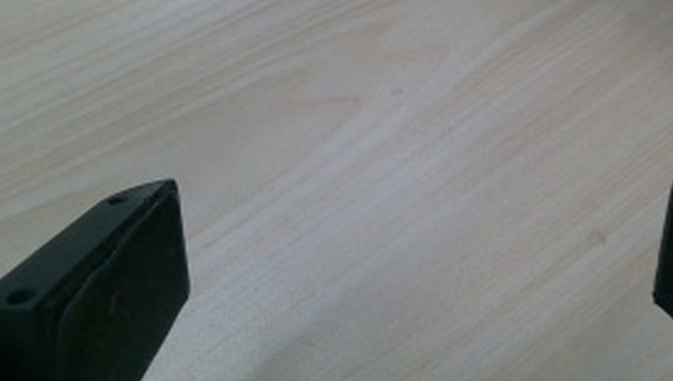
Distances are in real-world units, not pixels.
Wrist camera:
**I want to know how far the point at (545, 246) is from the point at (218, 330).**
~10.6 cm

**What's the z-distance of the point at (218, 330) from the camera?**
~16.1 cm

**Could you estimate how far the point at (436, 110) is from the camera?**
~19.1 cm

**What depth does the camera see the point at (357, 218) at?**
~17.5 cm

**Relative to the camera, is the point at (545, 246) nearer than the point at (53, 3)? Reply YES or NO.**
YES

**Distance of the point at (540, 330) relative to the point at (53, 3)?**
~20.6 cm

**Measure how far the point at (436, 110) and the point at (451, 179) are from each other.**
~2.7 cm

